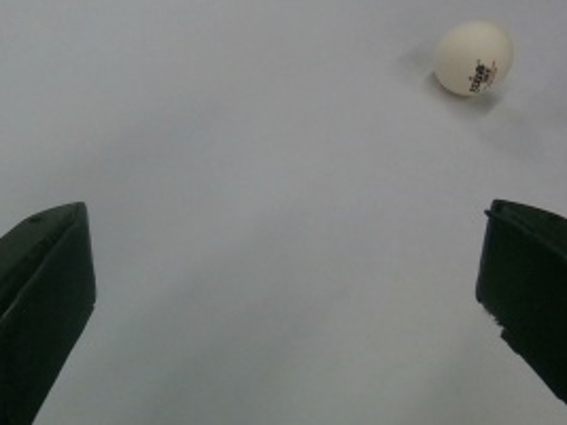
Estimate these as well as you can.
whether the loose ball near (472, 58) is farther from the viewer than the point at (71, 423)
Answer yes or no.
Yes
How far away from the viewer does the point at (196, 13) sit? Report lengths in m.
About 0.278 m from the camera.
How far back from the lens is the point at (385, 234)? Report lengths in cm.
It's 20.9 cm away.
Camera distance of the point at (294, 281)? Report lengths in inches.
Looks like 7.4 in.
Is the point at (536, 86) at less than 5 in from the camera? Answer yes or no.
No
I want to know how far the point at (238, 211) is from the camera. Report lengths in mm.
It's about 202 mm away.
